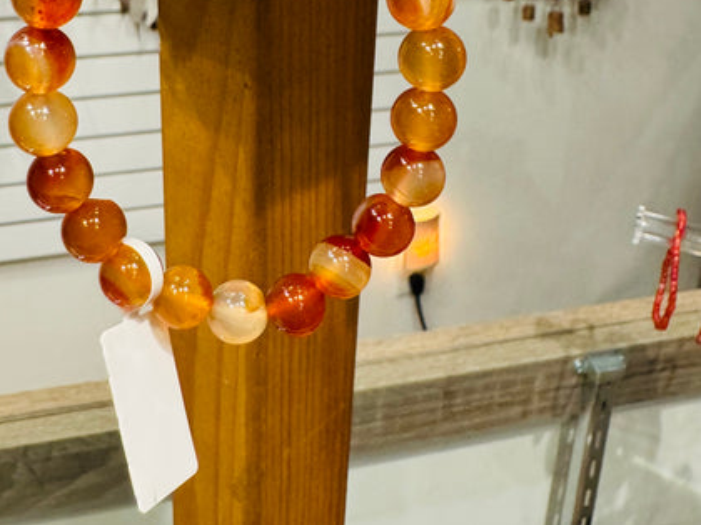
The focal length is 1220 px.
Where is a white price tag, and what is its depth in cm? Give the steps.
Position in the image: (149, 409)
Endpoints: (131, 317), (164, 497)
Span in the image = sqrt((164 - 131)**2 + (497 - 317)**2) = 183 px
Real span ~ 2.6 cm
Distance from the camera = focal length * real span / span in the image = 1220 * 2.6 / 183 = 17.3 cm
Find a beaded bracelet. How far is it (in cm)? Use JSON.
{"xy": [60, 5], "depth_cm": 16.2}
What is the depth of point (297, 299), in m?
0.173
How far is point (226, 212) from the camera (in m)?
0.177
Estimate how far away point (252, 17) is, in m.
0.164
